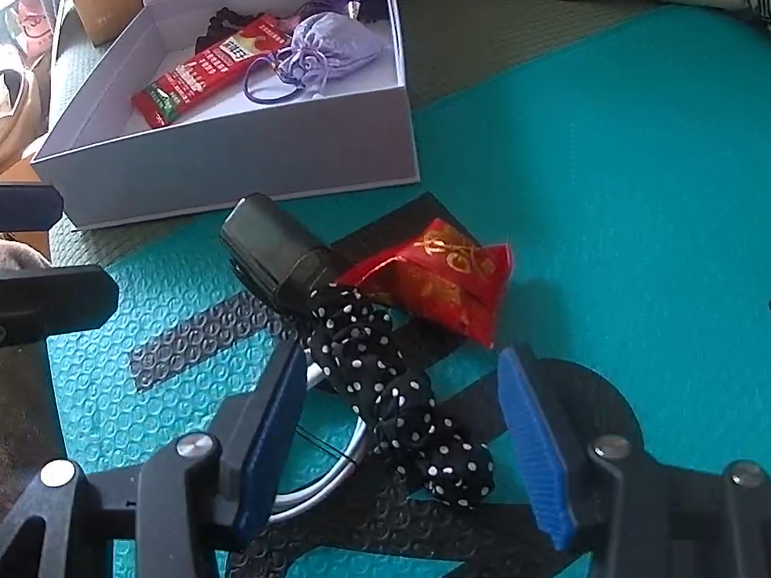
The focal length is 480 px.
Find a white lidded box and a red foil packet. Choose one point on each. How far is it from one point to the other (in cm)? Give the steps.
White lidded box: pixel (240, 178), depth ≈ 24.5 cm
Red foil packet: pixel (444, 279), depth ≈ 18.3 cm
Gap across the image ≈ 11.1 cm
Depth gap = 24.5 − 18.3 = 6.2 cm
Total distance = √(gap across the image² + depth gap²) = √(11.1² + 6.2²) = 12.7 cm
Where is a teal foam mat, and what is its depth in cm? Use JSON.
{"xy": [679, 186], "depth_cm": 23.7}
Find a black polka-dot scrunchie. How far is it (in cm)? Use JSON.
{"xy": [405, 397], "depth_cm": 15.6}
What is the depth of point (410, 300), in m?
0.191
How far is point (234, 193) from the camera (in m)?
0.252
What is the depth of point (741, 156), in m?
0.247
